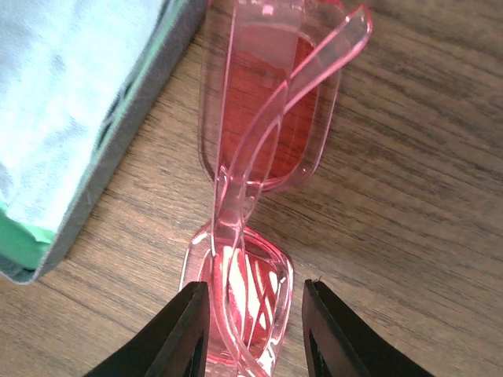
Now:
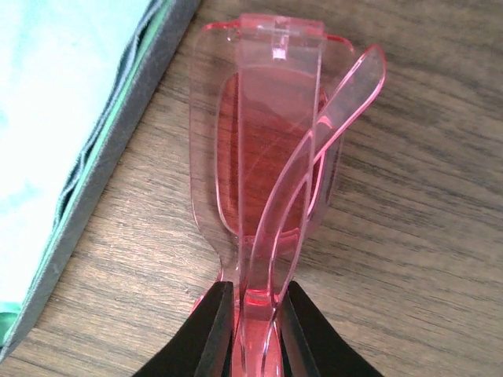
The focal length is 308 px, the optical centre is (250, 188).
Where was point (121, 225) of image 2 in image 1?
[164, 173]
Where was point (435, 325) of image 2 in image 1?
[452, 301]
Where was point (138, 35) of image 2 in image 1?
out of view
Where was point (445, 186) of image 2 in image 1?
[472, 160]
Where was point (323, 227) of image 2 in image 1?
[348, 189]
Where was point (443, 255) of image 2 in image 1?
[465, 229]
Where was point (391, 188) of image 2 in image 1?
[419, 158]
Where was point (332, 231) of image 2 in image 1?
[357, 195]
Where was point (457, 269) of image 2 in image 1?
[478, 245]
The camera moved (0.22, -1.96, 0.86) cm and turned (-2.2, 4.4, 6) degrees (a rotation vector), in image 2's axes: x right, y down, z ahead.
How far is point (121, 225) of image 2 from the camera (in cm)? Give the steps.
Same point in image 1: (164, 173)
Lens distortion: small
With the camera's turn undone = (164, 173) rotated by (2.2, -4.4, -6) degrees = (136, 171)
Parallax in y = 171 − 225 = -54 px
Pixels from centre = 171 − 188 = -17 px
Depth = (focal length × move down − pixels from centre × move ahead) ÷ parallax = (308 × (-1.96) − (-17) × 0.86) ÷ (-54) = (-603.68 − (-14.62)) ÷ (-54) = -589.06 ÷ (-54) = 10.9 cm
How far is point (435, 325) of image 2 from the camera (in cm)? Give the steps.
Same point in image 1: (452, 301)
Lens distortion: small
With the camera's turn undone = (452, 301) rotated by (2.2, -4.4, -6) degrees = (427, 264)
Parallax in y = 264 − 325 = -61 px
Pixels from centre = 264 − 188 = 76 px
Depth = (focal length × move down − pixels from centre × move ahead) ÷ parallax = (308 × (-1.96) − 76 × 0.86) ÷ (-61) = (-603.68 − 65.36) ÷ (-61) = -669.04 ÷ (-61) = 11.0 cm
